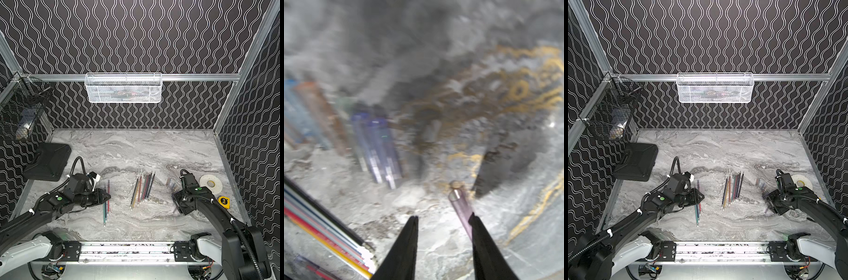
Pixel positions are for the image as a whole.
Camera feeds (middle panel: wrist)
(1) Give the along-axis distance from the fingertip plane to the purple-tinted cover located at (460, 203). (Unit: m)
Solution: Around 0.016 m.
